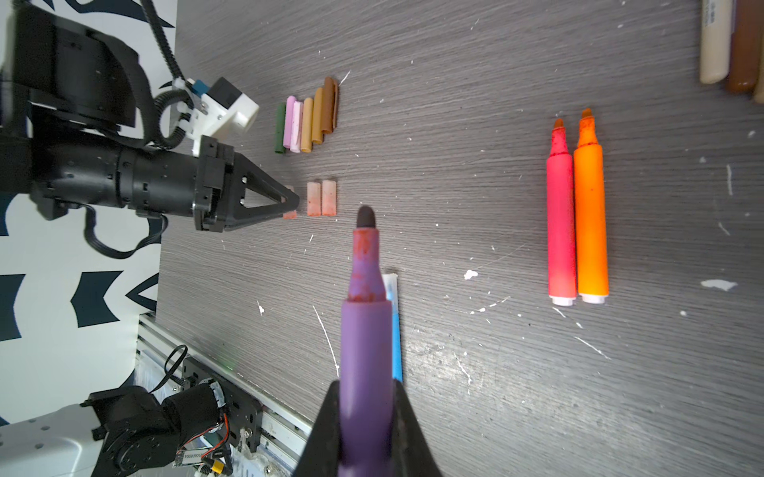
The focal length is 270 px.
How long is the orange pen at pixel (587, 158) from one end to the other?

122mm

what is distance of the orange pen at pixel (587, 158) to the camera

176mm

